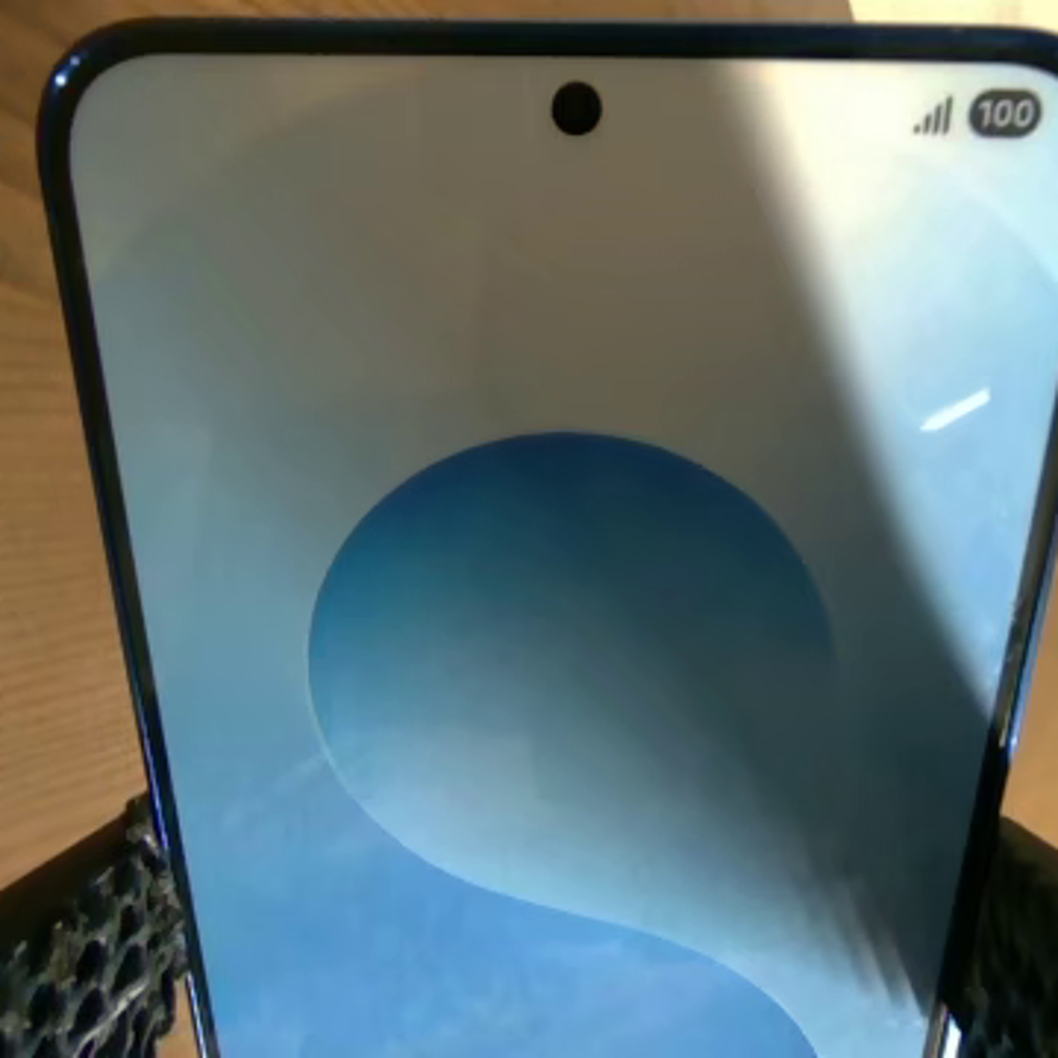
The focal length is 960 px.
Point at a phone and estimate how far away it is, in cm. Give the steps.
Location: (583, 318)
Opposite edges: (106, 537), (1049, 546)
Apparent size = sqrt((1049 - 106)^2 + (546 - 537)^2) = 943 px
Physical size ≈ 7.6 cm
Distance = focal length * physical size / apparent size = 960 * 7.6 / 943 = 7.7 cm
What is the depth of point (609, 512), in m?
0.076
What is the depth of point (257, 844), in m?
0.087
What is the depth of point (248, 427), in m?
0.074
